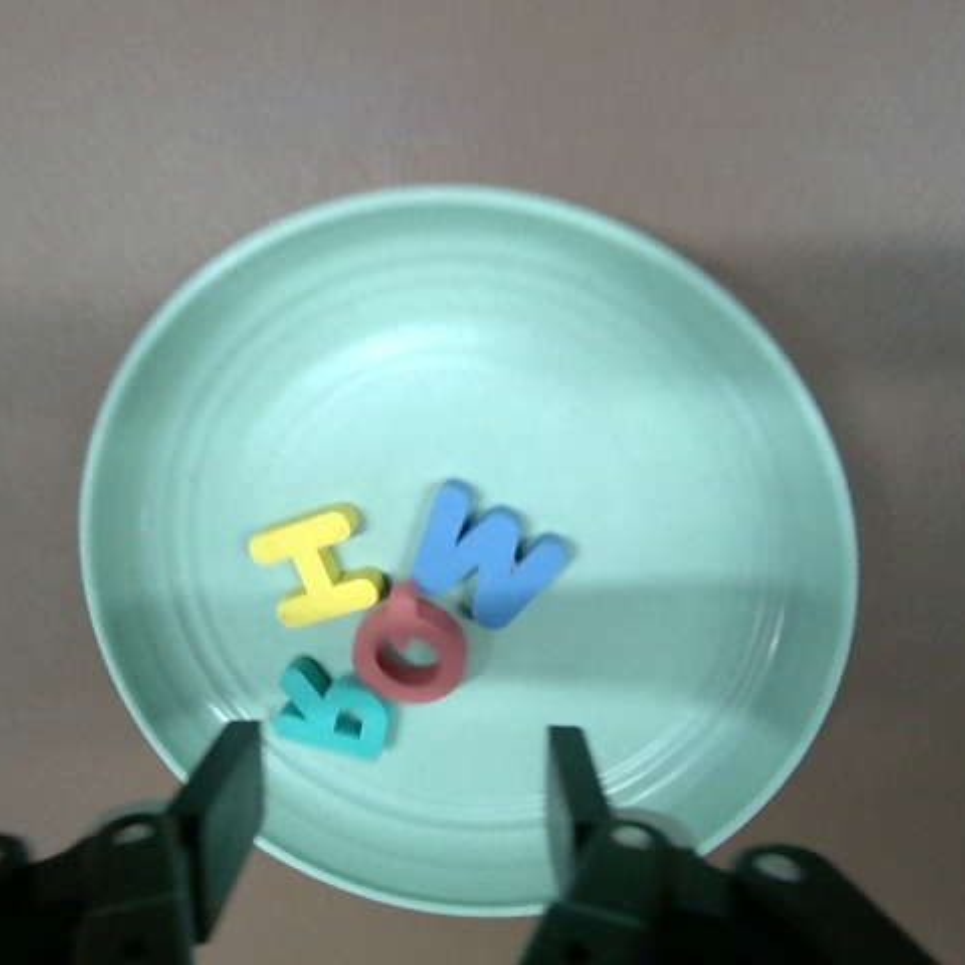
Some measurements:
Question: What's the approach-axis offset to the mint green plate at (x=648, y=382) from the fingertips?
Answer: approximately 41 mm

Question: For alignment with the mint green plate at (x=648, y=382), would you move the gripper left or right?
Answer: right

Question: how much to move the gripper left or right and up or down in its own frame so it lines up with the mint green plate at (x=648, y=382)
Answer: right by 60 mm, up by 86 mm

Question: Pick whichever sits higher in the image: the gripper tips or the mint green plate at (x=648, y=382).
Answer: the mint green plate at (x=648, y=382)

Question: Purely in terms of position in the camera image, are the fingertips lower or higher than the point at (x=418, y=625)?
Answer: lower

